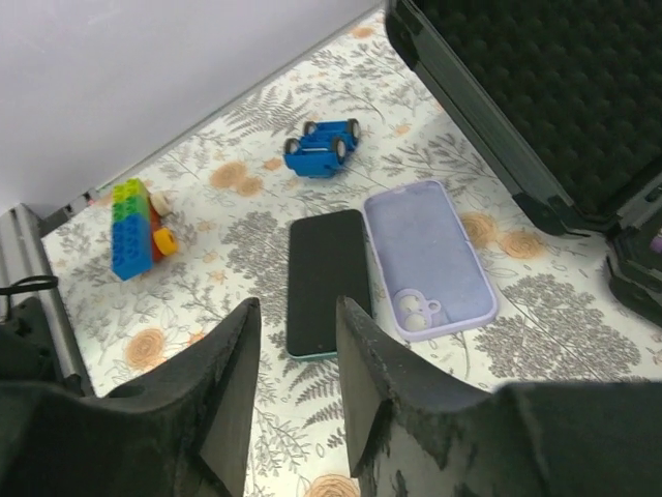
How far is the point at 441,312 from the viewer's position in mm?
339

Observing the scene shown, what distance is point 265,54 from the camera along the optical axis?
2.315 feet

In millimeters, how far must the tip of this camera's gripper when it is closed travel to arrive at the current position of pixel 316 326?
206

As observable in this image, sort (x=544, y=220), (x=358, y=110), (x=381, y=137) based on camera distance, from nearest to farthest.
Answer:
(x=544, y=220)
(x=381, y=137)
(x=358, y=110)

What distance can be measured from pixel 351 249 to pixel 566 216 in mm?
165

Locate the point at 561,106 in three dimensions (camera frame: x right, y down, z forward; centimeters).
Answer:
(15.9, -9.9, 32.2)

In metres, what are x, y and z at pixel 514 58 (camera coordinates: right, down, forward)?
(0.127, -0.132, 0.321)

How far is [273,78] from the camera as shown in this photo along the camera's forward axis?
0.651 metres

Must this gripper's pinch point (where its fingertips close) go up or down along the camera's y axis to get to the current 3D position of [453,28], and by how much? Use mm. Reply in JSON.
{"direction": "up", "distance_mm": 170}

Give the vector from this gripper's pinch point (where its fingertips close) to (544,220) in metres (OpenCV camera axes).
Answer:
(0.155, -0.039, 0.162)

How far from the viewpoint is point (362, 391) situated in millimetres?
90

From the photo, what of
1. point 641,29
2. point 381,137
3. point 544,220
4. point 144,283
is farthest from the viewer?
point 381,137

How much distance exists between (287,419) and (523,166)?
23.6 cm

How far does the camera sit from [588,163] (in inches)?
12.49

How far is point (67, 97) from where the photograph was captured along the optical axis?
56.7 centimetres

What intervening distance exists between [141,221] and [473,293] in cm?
31.4

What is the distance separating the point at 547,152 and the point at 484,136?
0.044 meters

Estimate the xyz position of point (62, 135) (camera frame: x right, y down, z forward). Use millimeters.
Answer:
(-369, -156, 587)

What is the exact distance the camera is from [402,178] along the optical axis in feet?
1.443

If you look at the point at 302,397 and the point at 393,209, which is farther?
the point at 393,209

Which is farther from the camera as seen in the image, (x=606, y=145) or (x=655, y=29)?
(x=655, y=29)

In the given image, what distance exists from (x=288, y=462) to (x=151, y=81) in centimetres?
55.0

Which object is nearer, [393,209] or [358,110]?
[393,209]

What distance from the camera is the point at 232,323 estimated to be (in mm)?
118

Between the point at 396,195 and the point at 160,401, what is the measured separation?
0.373 m

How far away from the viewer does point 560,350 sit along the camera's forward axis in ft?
1.005

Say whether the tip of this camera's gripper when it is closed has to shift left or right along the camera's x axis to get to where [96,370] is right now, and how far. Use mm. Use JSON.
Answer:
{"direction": "left", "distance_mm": 201}
